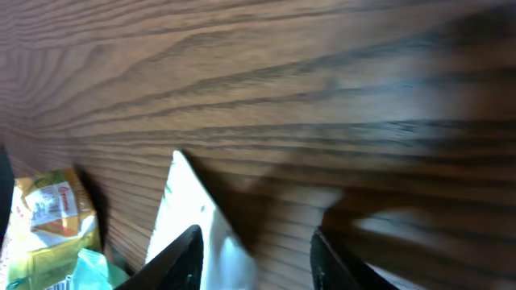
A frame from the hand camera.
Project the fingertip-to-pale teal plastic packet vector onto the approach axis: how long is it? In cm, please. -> That'd be 6.1 cm.
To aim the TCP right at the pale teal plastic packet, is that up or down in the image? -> I'd say down.
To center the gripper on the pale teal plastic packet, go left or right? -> Left for the pale teal plastic packet.
